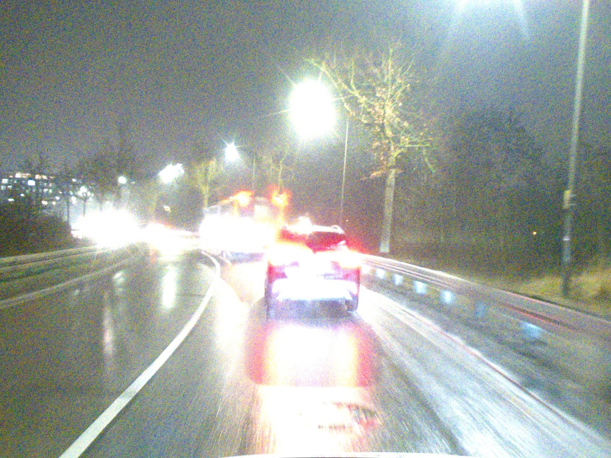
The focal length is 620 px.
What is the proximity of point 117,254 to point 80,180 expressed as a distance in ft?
37.3

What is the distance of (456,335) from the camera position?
8825 millimetres

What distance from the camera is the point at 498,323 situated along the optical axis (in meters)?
9.42

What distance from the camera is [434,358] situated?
736cm

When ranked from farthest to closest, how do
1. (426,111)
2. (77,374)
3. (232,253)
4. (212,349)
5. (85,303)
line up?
(232,253) > (426,111) > (85,303) > (212,349) > (77,374)

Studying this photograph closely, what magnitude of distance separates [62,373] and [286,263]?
180 inches

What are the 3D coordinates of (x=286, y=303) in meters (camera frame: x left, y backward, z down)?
(0.31, -10.47, 1.21)

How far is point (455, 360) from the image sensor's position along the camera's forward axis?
288 inches

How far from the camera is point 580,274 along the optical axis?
15.2 meters

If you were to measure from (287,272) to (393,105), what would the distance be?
10.1 m

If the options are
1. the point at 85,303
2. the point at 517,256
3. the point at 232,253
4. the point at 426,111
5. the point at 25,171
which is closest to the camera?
the point at 85,303

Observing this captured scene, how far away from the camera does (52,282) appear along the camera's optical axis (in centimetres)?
1511

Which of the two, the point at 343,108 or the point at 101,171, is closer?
the point at 343,108

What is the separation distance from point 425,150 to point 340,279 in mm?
9758

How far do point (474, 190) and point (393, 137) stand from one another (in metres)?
13.8

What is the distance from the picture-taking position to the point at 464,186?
3156cm

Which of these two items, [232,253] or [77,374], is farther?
[232,253]

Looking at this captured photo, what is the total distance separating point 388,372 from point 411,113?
41.3 feet

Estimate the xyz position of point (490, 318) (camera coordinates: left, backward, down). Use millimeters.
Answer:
(-2982, -9827, 1371)

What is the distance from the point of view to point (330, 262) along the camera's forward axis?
34.5 ft

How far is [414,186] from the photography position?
107ft

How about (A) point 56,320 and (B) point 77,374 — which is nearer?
(B) point 77,374

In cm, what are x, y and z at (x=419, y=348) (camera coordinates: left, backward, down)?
(-150, -804, 149)
